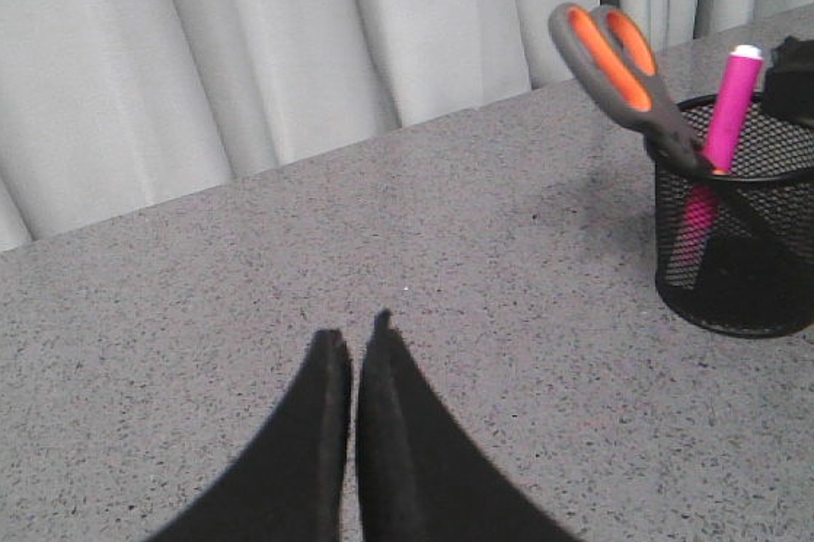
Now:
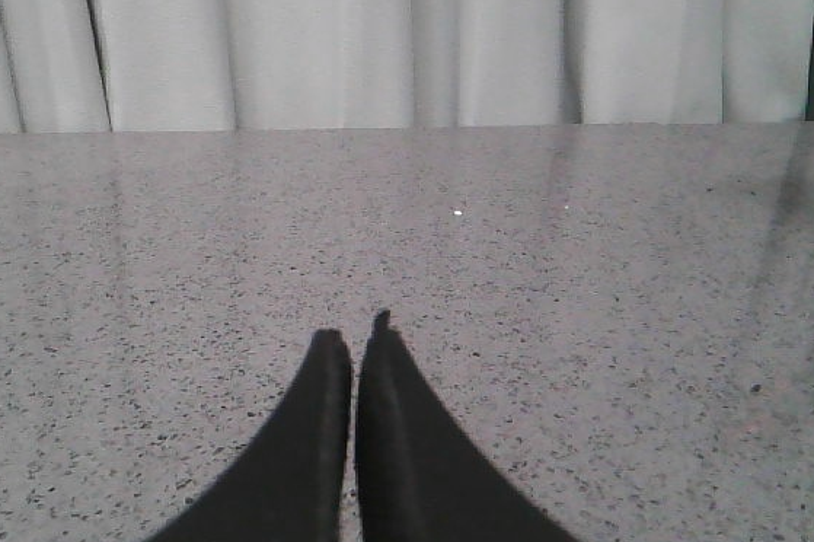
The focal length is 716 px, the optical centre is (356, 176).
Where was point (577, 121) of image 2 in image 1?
[396, 124]
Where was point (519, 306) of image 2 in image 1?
hidden
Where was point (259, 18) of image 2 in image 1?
[15, 104]
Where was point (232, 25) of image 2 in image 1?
out of view
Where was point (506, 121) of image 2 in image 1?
[324, 144]
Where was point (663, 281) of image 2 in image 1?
[512, 396]
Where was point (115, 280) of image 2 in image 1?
out of view
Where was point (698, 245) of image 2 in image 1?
[536, 319]
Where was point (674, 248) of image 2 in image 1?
[515, 331]
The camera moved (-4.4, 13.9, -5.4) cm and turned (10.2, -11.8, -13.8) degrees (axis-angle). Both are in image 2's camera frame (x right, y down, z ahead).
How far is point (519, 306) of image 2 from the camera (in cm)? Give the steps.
In image 1: hidden, so can't triangulate
Estimated depth ≈ 34.2 cm
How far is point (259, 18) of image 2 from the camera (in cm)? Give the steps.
In image 1: (15, 104)
Lens distortion: small
Without the rotation = (15, 104) rotated by (-10.2, 11.8, 13.8) degrees = (193, 175)
Parallax in y = 175 - 18 = 157 px
Pixels from centre = 175 - 176 = -1 px
Depth = (focal length * move down - pixels from centre * move ahead) / parallax = (716 * 13.9 - (-1) * (-5.4)) / 157 = (9952.4 - 5.4) / 157 = 9947 / 157 = 63.4 cm
